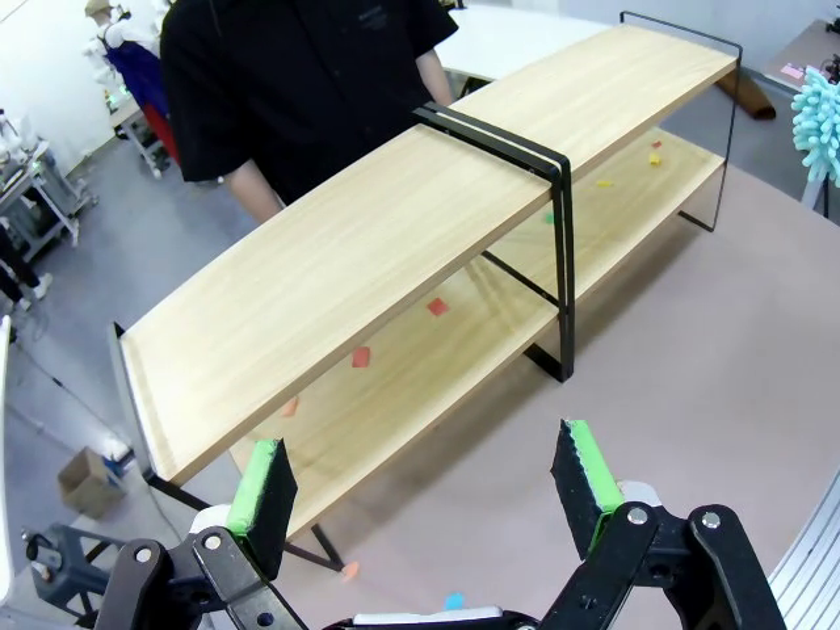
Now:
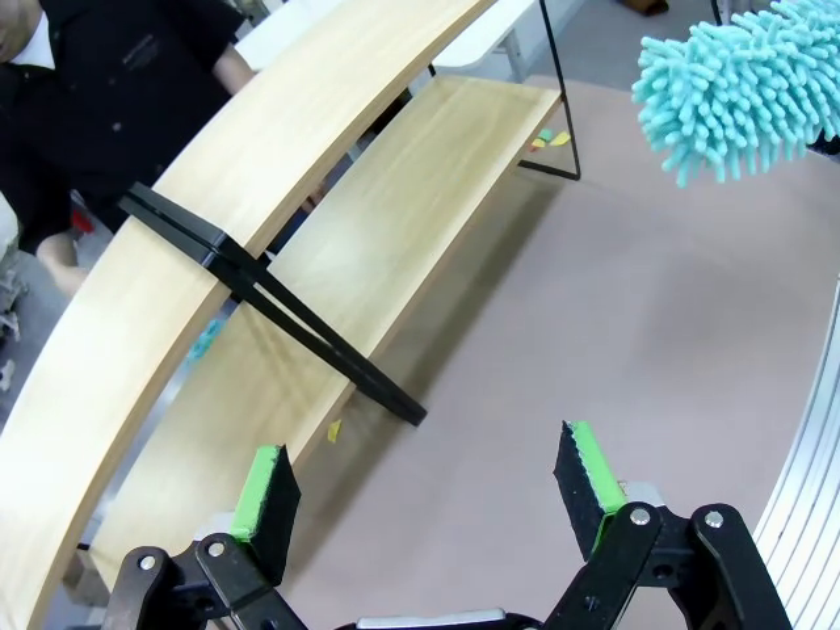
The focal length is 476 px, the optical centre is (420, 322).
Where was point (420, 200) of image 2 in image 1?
[617, 204]
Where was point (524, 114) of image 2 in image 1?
[697, 167]
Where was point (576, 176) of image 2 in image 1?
[711, 229]
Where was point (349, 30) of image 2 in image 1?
[611, 60]
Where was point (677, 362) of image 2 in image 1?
[768, 383]
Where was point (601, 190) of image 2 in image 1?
[727, 243]
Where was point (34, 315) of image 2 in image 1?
[99, 227]
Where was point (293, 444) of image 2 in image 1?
[498, 353]
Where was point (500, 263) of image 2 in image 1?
[645, 277]
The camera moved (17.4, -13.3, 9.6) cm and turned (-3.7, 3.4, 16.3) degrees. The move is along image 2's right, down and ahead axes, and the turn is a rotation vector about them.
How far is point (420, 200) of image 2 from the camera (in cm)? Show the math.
Same point in image 1: (617, 204)
Lens distortion: too large to triangulate
Depth by eye ≈ 50.8 cm
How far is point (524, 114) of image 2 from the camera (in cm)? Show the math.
Same point in image 1: (697, 167)
Lens distortion: too large to triangulate
Depth by eye ≈ 51.7 cm
